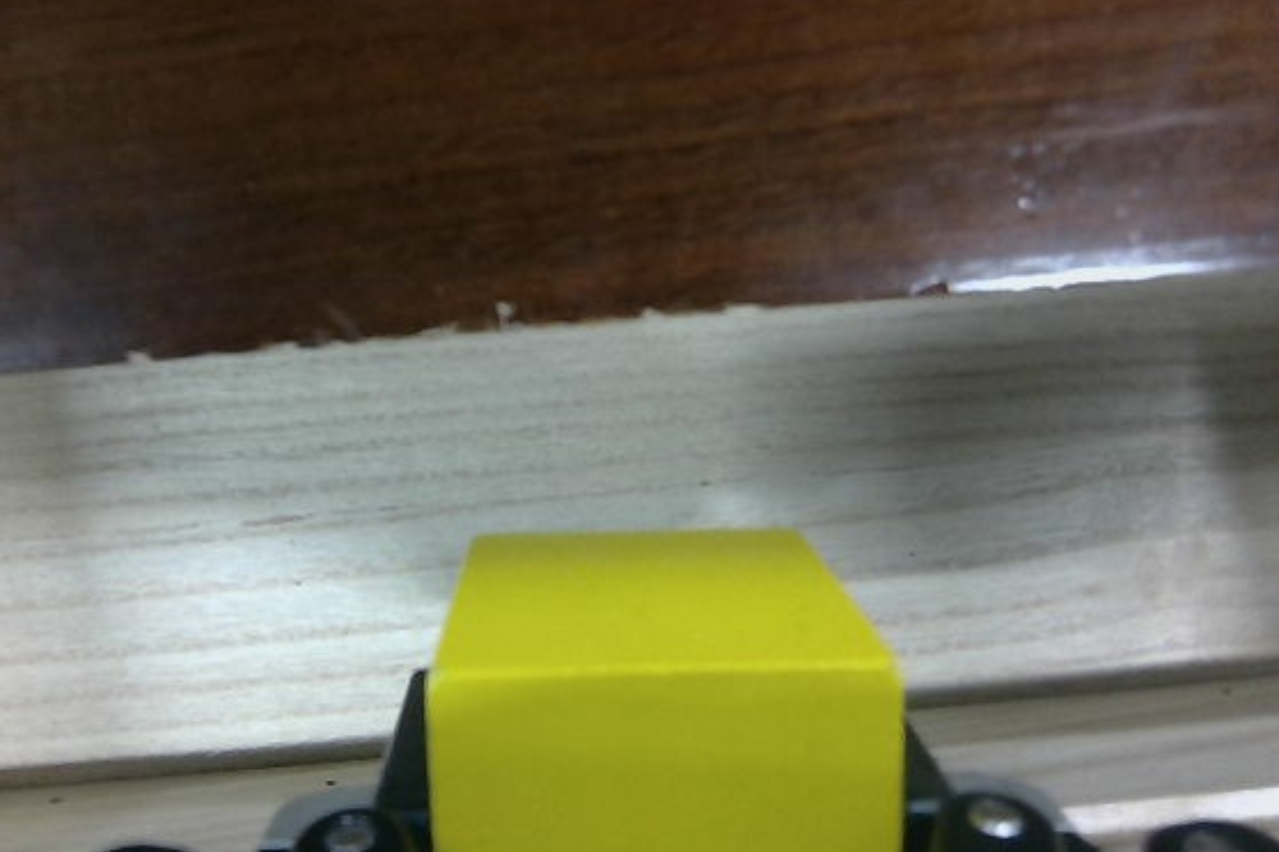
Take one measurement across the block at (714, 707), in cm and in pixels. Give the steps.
Physical size ≈ 5.5 cm
Opposite edges: (427, 707), (901, 707)
Apparent size = 901 − 427 = 474 px
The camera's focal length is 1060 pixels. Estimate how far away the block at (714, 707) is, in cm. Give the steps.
Depth = focal length × physical size / apparent size = 1060 × 5.5 / 474 = 12.3 cm
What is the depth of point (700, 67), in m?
0.128
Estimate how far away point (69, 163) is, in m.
0.129
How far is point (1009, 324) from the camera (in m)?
0.219
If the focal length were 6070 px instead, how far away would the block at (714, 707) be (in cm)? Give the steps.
Depth = focal length × physical size / apparent size = 6070 × 5.5 / 474 = 70.4 cm
